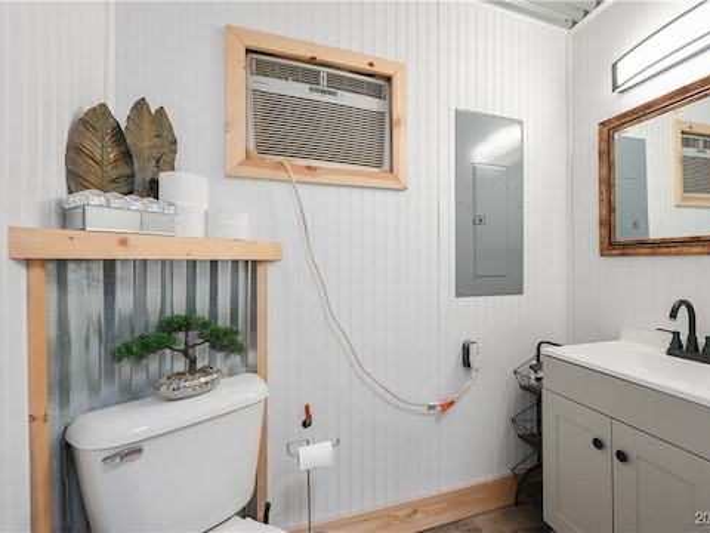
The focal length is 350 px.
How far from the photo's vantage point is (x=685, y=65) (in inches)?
46.2

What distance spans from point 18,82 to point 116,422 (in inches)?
32.5

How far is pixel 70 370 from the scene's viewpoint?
3.47 feet

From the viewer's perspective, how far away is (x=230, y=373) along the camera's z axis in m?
1.30

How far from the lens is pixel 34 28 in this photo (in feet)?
3.11

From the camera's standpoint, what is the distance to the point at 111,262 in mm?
1139

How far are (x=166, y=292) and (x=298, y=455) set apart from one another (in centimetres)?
70

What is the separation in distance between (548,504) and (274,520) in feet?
3.49

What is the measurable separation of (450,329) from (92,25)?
5.33 feet

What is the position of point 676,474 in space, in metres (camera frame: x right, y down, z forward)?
(0.87, 0.56, 0.84)

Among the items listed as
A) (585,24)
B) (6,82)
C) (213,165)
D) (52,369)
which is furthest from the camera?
(585,24)

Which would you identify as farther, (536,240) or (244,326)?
(536,240)

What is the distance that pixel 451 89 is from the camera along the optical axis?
1542 millimetres

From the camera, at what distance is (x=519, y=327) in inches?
64.9

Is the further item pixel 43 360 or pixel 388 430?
pixel 388 430

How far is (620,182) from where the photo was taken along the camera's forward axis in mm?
1424

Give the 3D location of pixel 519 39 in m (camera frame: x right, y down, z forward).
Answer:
(0.82, -1.11, 1.63)

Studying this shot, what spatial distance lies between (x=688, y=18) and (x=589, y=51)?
18.4 inches

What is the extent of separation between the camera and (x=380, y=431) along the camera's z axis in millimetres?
1473

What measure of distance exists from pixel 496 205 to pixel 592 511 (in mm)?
1241

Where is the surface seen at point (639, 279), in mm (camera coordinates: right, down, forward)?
(1213, 54, 1344)

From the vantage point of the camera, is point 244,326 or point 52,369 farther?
point 244,326

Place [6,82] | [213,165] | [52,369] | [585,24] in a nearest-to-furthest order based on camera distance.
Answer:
[6,82]
[52,369]
[213,165]
[585,24]
